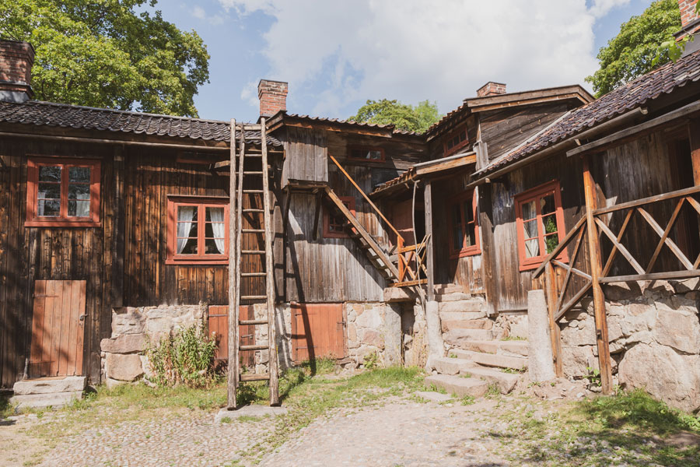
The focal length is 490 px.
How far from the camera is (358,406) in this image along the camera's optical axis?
26.3ft

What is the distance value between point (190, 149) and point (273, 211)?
2326mm

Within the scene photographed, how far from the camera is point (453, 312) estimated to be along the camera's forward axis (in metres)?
11.0

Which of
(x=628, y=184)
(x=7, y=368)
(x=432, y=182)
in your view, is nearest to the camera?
(x=628, y=184)

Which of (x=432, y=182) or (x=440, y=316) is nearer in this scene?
(x=440, y=316)

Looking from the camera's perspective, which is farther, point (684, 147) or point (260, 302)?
point (260, 302)

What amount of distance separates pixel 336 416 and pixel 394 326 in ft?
17.4

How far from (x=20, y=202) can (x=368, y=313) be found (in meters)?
8.15

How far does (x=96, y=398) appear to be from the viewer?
945 cm

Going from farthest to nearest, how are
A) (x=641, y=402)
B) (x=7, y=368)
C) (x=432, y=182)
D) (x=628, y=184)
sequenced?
1. (x=432, y=182)
2. (x=7, y=368)
3. (x=628, y=184)
4. (x=641, y=402)

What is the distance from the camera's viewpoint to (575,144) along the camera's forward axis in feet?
26.1

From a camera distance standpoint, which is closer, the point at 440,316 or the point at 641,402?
the point at 641,402

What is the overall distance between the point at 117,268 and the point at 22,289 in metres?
1.80

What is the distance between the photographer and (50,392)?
9.28 m

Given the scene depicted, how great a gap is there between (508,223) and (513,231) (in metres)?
0.23

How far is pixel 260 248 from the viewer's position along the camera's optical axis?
1171 centimetres

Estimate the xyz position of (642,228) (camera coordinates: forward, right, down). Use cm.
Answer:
(713, 421, -7)

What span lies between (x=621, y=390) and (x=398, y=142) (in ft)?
29.5

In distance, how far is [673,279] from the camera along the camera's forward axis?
6.31 meters

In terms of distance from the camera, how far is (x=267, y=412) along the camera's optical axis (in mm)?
7828

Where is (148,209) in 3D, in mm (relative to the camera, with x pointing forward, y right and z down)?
(11008, -4473, -528)

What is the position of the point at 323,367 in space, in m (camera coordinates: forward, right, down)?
(11.78, -0.64, 3.19)

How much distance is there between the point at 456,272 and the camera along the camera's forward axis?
12461mm
